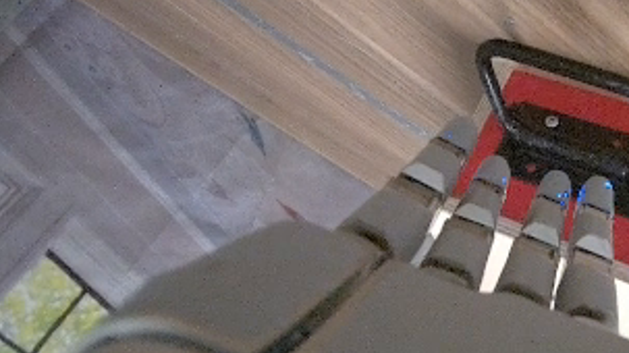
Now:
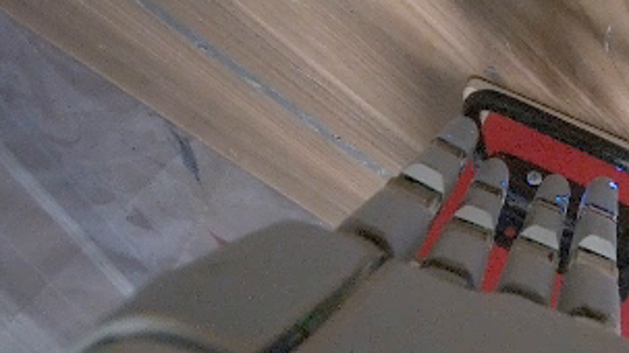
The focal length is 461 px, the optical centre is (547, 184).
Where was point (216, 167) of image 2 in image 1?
[279, 141]
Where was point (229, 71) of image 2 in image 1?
[285, 47]
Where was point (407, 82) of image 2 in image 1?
[438, 40]
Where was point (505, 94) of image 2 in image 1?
[517, 42]
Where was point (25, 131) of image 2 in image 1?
[122, 116]
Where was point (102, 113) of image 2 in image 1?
[181, 97]
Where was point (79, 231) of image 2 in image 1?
[170, 201]
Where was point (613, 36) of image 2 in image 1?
out of view
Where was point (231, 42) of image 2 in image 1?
[285, 19]
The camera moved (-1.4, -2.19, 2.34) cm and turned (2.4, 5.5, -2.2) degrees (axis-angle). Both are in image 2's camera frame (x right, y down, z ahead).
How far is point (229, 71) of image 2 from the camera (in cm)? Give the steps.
In image 1: (285, 47)
Lens distortion: small, but non-square pixels can throw off triangulation
Depth ~ 36.0 cm
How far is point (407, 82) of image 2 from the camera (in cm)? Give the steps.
In image 1: (438, 40)
Lens distortion: small, but non-square pixels can throw off triangulation
Depth ~ 28.0 cm
